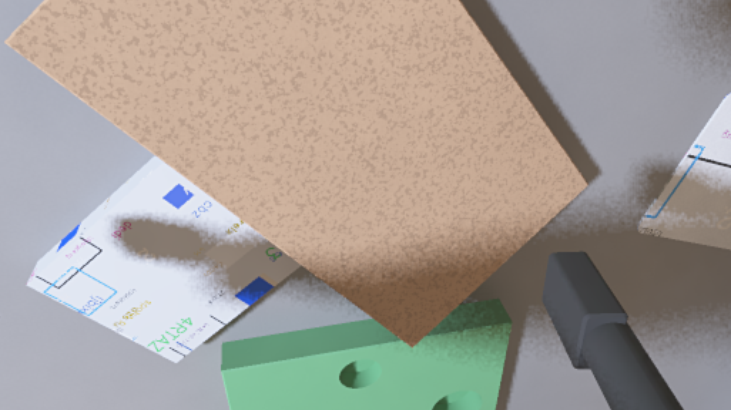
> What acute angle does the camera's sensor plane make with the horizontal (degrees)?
38
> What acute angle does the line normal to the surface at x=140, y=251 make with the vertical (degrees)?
0
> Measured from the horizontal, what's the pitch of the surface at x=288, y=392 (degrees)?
0
